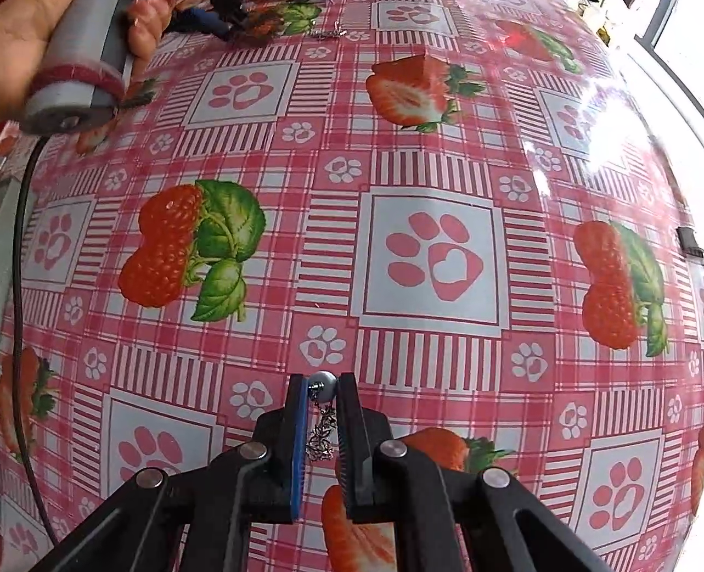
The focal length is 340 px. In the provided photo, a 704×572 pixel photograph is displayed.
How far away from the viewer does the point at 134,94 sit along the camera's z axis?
0.702ft

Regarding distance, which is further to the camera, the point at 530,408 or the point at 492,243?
the point at 492,243

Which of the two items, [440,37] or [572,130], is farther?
[440,37]

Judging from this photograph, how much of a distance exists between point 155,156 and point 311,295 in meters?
0.15

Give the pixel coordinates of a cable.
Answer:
(18,310)

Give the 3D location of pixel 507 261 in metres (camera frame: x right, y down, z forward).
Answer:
(0.078, -0.013, 0.156)

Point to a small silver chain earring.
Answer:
(323,433)

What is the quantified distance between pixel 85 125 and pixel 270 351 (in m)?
0.13

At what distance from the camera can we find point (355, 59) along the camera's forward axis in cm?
20.9

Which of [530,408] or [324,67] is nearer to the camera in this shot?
[530,408]

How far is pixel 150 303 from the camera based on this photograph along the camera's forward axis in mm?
154

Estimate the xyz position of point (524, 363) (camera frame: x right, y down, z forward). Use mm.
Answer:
(81, 35, 141)

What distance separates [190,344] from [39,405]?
0.13m

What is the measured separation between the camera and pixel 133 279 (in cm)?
15.9

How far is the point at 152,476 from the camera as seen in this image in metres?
0.06

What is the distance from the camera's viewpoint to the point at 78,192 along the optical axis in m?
0.18

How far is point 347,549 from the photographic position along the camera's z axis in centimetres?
11.6

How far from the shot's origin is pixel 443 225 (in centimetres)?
16.2

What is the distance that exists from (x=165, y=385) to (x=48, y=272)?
13.6 centimetres
